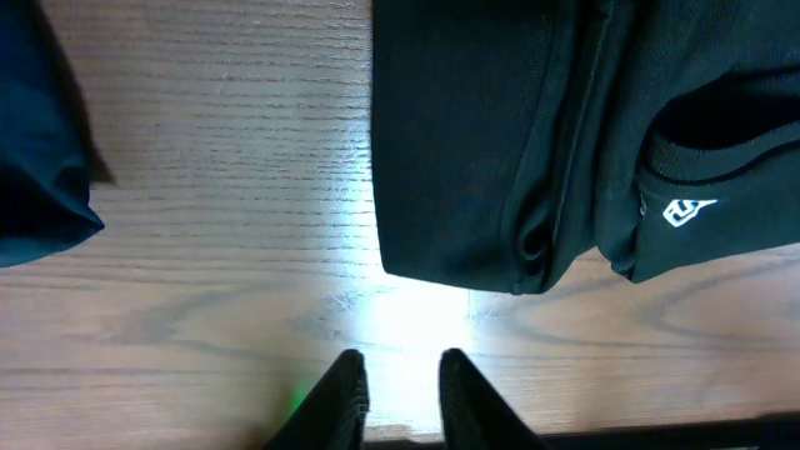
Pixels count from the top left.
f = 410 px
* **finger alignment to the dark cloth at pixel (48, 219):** left by 12.2 centimetres; up by 1.3 centimetres
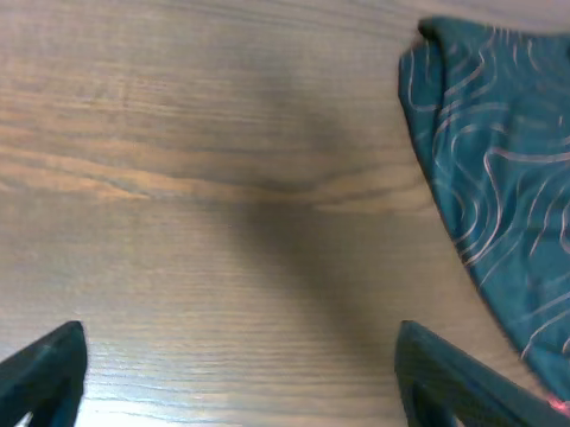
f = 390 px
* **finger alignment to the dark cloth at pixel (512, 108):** right by 23.6 centimetres; up by 1.5 centimetres
